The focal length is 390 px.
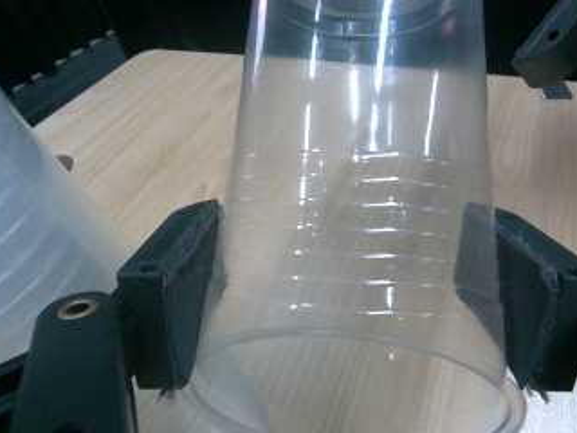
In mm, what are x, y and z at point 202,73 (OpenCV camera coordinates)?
(-103, -173, 476)

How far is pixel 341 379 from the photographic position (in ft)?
0.651

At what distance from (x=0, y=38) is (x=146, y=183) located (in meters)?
2.036

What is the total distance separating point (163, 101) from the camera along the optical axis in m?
0.441

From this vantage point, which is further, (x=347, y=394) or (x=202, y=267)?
(x=347, y=394)

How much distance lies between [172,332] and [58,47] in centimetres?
243.5

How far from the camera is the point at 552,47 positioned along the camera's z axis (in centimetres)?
11.1

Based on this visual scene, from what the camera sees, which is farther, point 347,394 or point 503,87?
point 503,87

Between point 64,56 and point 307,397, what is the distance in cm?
239.4

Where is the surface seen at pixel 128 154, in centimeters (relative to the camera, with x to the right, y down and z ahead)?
(-15.1, -5.9, 37.8)

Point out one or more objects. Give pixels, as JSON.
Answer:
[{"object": "clear ribbed plastic cup", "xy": [356, 181]}]

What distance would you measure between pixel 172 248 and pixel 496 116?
339mm

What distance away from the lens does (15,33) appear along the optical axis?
185.8 cm

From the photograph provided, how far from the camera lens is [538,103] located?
33.8 cm

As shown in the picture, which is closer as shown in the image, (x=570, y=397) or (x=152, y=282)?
(x=152, y=282)

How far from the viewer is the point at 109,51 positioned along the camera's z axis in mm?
2150

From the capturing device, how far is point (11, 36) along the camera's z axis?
72.70 inches

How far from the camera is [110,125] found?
42.3 centimetres
